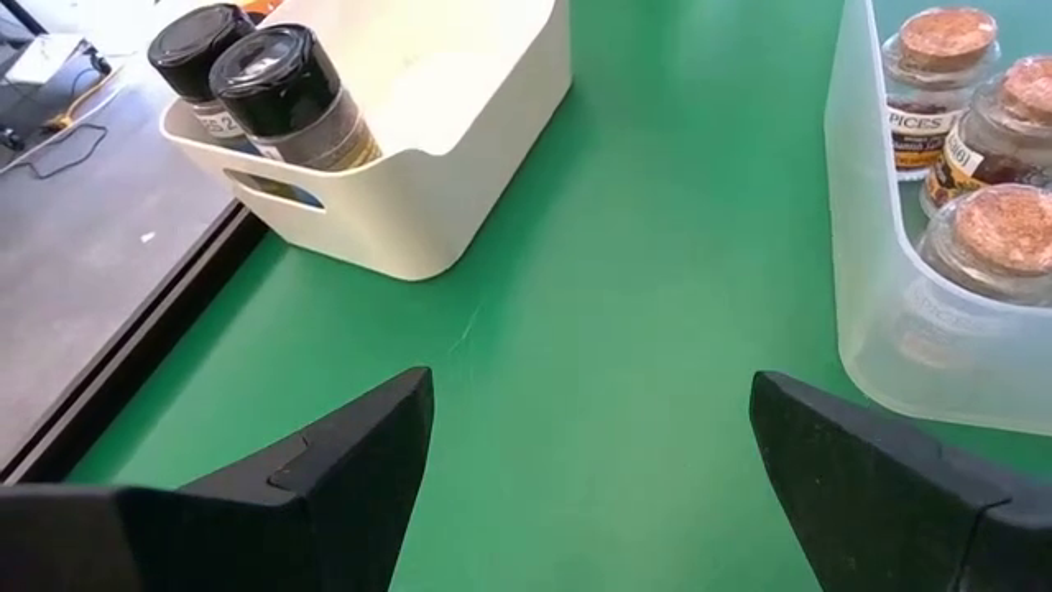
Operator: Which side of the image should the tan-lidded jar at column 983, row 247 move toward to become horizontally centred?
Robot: left
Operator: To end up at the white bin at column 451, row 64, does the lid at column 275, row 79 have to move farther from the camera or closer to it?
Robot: farther
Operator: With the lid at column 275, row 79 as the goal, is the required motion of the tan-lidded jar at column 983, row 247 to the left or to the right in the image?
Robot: left
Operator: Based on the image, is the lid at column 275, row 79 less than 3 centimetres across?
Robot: No.
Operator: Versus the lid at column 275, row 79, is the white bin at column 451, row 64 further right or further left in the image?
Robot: right
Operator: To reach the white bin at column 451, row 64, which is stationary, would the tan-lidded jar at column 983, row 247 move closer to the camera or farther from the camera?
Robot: farther
